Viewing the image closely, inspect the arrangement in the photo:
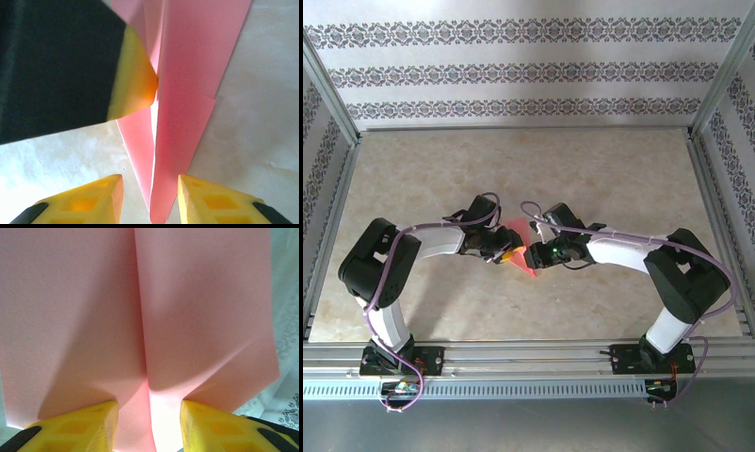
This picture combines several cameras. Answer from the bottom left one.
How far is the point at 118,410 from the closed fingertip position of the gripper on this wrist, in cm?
1.6

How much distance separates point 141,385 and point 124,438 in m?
0.04

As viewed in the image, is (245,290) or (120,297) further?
(245,290)

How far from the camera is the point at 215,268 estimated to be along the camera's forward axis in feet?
0.28

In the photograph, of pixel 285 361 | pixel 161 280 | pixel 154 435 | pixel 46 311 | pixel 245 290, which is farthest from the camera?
pixel 285 361

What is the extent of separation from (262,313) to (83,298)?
0.336ft

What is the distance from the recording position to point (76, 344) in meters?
0.06

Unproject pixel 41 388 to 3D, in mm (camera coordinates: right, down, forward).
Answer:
(-36, 16, 63)

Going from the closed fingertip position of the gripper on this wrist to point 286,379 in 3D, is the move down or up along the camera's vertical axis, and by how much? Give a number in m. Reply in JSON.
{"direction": "down", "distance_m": 0.082}

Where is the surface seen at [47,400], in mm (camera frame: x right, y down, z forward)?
(-36, 21, 66)

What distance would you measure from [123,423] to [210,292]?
3.25 inches

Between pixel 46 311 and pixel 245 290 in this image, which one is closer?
pixel 46 311

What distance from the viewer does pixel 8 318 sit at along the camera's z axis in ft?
0.16

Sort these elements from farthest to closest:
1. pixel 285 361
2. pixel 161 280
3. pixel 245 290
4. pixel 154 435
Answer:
1. pixel 285 361
2. pixel 154 435
3. pixel 245 290
4. pixel 161 280

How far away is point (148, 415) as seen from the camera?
11.2 centimetres

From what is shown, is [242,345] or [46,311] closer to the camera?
[46,311]

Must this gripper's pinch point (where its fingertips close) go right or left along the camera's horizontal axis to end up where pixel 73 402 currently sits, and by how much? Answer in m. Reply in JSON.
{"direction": "left", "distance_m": 0.030}

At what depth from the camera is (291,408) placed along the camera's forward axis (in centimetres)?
55.2

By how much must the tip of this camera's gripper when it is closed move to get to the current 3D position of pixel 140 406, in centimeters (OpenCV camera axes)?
(-0.4, 0.2, 0.9)

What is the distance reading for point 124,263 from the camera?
64mm

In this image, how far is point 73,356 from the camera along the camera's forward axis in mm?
65

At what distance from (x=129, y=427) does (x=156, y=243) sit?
0.311 feet

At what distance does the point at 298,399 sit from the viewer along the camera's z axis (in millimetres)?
541

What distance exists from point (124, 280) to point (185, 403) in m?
0.06

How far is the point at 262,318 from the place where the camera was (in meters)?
0.11

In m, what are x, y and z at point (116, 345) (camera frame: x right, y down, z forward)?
(-0.012, 0.002, 0.076)

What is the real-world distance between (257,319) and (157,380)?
69 millimetres
